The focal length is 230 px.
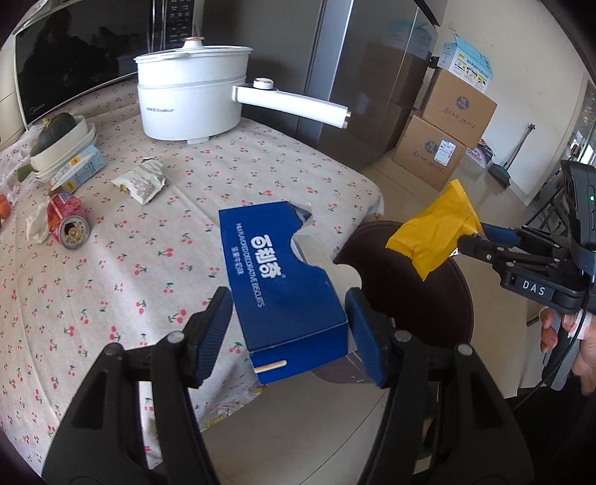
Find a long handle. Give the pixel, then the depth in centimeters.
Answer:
(294, 103), 33.7 centimeters

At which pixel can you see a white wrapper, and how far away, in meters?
[143, 181], 0.263 meters

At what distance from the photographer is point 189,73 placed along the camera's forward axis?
0.884 ft

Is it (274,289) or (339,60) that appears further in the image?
(339,60)

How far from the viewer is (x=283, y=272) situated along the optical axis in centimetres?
10.9

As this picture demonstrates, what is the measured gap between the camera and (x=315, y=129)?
1.679ft

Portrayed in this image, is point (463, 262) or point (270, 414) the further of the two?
point (463, 262)

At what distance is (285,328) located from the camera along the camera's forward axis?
91 mm

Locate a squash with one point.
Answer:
(57,130)

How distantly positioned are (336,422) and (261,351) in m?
0.472

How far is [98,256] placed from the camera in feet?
0.656

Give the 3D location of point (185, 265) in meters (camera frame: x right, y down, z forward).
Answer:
(-0.102, 0.031, 0.212)

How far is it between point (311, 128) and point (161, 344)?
0.552 m

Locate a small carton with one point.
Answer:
(78, 166)

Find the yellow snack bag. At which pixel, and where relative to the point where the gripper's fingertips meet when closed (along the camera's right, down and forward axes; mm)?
[435, 231], offset (135, -37, 48)

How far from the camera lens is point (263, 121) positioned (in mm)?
599

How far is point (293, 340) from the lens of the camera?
88 millimetres

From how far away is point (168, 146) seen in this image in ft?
1.184

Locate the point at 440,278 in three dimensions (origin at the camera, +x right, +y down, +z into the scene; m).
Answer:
(0.272, 0.079, 0.339)

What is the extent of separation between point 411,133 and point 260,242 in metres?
1.156

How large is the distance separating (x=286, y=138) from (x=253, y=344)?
1.370ft

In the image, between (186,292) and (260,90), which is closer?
(186,292)

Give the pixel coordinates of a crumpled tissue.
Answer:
(37, 228)
